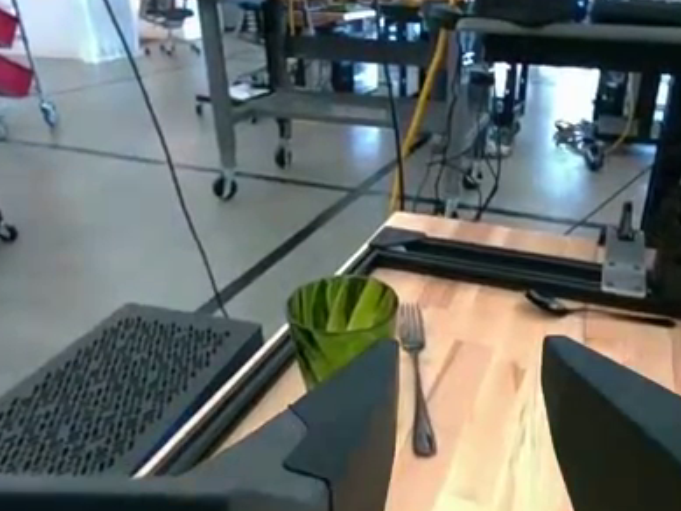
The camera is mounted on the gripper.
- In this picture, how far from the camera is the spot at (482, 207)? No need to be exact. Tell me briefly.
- From the viewpoint of this photo, the spot at (482, 207) is 9 ft away.
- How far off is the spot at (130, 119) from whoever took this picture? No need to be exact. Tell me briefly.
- The z-distance from the camera to the spot at (130, 119) is 14 ft.
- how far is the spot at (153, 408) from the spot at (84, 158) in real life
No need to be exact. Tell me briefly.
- A string stretched from the spot at (84, 158) to the spot at (153, 408) would measure 11 ft.
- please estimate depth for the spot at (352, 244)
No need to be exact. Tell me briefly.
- Along the camera's viewing axis, the spot at (352, 244) is 8 ft out.
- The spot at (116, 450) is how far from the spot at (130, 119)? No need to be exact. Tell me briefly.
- The spot at (116, 450) lies at a distance from the spot at (130, 119) of about 13 ft.
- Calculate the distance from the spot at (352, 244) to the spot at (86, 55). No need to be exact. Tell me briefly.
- Taking depth into account, the spot at (352, 244) and the spot at (86, 55) are 14 ft apart.
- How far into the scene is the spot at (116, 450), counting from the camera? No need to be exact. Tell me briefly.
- In this image, the depth of the spot at (116, 450) is roughly 2 ft.
